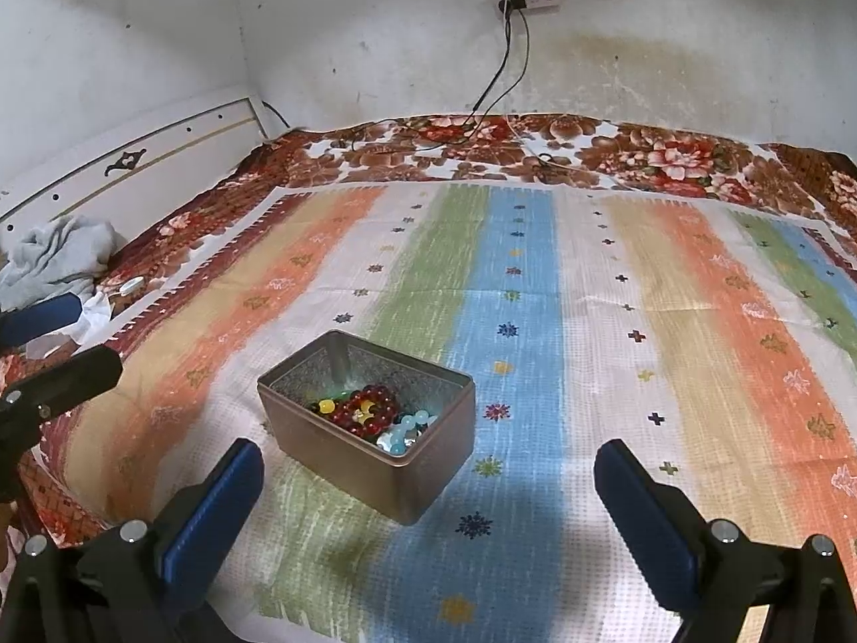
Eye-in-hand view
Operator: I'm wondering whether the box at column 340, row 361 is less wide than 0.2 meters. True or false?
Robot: true
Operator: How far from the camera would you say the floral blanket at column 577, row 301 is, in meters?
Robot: 0.463 meters
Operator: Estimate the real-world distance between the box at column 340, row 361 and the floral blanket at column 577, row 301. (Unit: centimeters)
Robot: 28.1 centimeters
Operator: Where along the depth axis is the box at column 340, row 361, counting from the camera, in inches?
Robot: 14.3 inches
